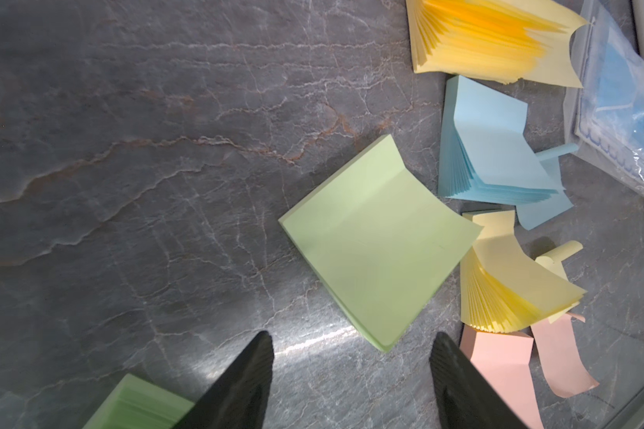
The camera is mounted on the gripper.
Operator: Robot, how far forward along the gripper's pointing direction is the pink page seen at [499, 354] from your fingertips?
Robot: 6.3 centimeters
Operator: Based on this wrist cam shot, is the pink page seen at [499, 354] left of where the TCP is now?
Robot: nope
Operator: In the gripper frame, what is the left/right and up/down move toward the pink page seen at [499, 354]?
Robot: right by 11.3 centimeters; down by 9.8 centimeters
